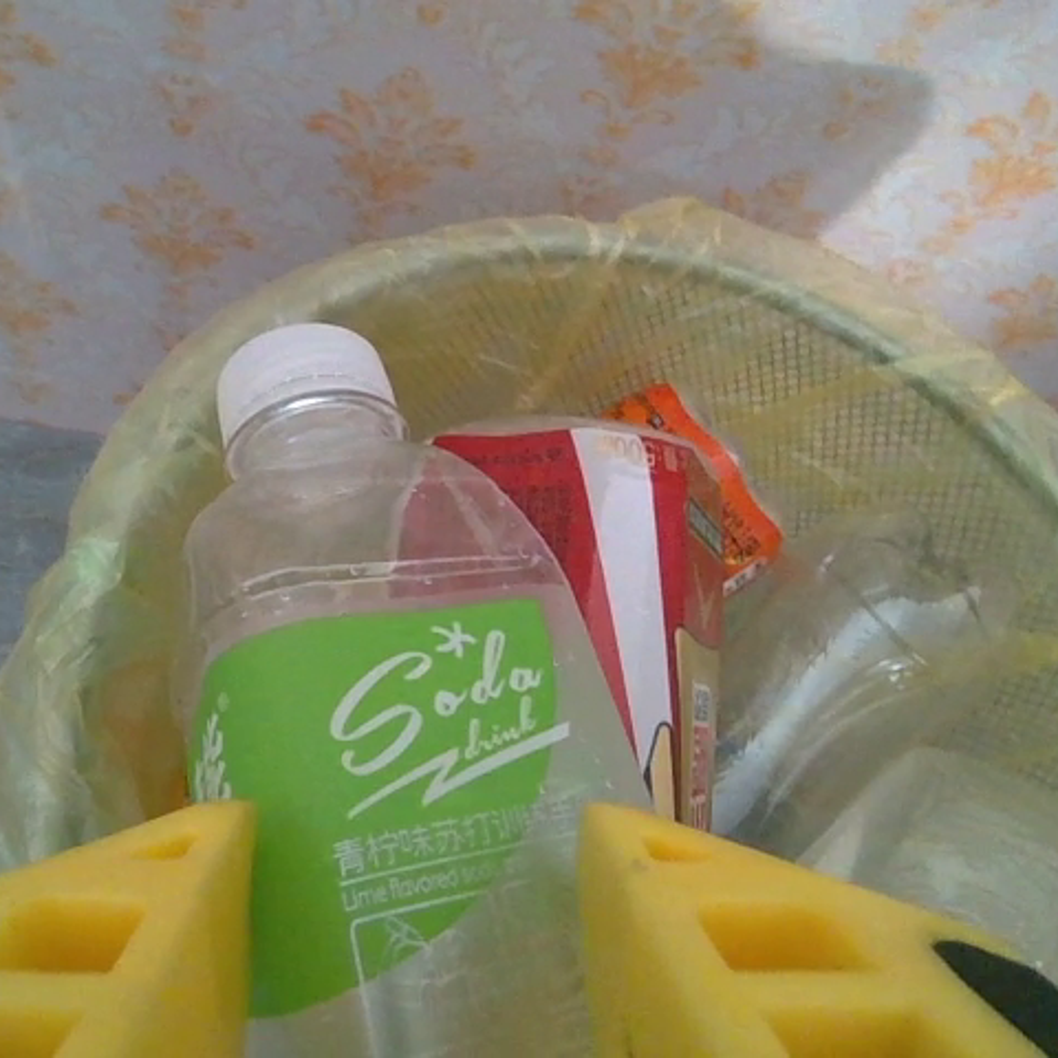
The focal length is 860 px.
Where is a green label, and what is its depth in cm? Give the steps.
Location: (384, 739)
Opposite edges: (345, 617), (431, 939)
Apparent size = √((431 - 345)² + (939 - 617)²) = 333 px
Real size ≈ 3.9 cm
Distance = focal length · real size / apparent size = 860 · 3.9 / 333 = 10.1 cm
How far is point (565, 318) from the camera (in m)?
0.215
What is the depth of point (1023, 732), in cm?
22.1
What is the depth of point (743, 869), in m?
0.075
